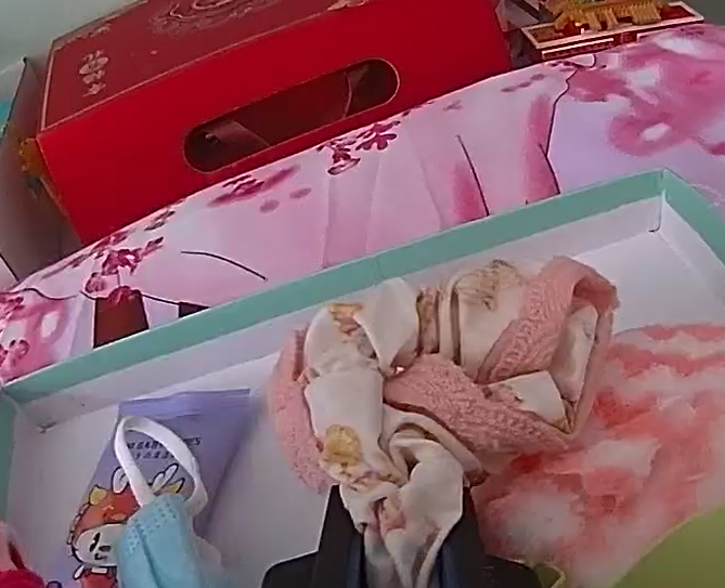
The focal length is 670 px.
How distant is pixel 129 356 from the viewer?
10.20 inches

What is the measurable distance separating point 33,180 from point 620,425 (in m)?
0.489

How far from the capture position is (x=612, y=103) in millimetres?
334

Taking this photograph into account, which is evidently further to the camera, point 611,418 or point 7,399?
point 7,399

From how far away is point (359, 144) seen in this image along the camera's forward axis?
365 millimetres

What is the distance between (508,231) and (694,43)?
9.14 inches

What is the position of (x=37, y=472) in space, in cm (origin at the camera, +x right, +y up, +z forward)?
(-13.8, -7.4, 25.1)

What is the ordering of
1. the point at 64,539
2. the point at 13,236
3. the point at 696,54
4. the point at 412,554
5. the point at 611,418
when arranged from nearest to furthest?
the point at 412,554, the point at 611,418, the point at 64,539, the point at 696,54, the point at 13,236

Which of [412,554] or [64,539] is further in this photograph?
[64,539]

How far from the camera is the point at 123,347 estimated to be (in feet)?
0.843

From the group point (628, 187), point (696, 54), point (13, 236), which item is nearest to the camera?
point (628, 187)

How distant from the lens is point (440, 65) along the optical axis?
45.8cm

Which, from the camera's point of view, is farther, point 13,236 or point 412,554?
point 13,236

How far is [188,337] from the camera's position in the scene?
25.8 centimetres

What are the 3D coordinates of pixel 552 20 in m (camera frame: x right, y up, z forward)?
(0.158, 0.235, 0.517)

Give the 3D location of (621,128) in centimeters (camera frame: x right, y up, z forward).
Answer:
(13.0, 8.5, 31.3)

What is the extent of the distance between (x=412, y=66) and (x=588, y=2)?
0.594 ft

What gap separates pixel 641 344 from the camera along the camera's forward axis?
154 millimetres

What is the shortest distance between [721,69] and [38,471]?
1.354 feet

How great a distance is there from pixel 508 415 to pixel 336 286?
0.476 ft

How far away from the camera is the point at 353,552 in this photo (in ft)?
0.317

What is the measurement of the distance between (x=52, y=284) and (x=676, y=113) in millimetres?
353

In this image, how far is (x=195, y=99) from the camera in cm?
42.2
